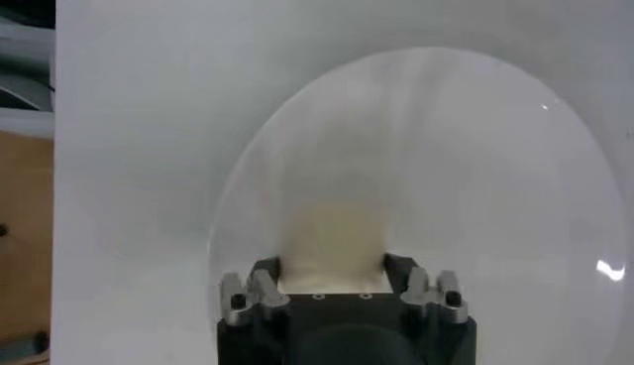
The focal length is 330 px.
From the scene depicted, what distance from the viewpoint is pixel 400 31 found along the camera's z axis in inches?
9.53

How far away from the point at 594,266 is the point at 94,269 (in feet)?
1.273

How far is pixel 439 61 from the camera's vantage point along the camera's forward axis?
9.61 inches

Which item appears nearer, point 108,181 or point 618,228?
point 108,181

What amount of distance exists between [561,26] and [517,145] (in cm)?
10.0

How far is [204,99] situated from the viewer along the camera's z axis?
0.229m

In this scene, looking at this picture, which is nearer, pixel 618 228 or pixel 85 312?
pixel 85 312

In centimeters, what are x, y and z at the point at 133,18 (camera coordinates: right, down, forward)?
(-12.8, -11.4, 22.2)

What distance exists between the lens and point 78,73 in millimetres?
220

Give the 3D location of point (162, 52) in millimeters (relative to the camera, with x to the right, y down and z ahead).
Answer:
(-109, -92, 225)

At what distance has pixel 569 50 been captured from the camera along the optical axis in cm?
25.8

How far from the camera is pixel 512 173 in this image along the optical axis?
0.843 ft

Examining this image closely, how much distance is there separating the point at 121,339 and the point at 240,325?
5.65 inches

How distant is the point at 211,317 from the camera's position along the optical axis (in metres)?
0.237

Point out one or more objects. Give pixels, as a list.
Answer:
- baozi (332, 243)

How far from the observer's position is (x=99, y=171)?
0.735 feet

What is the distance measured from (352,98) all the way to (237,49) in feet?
0.289
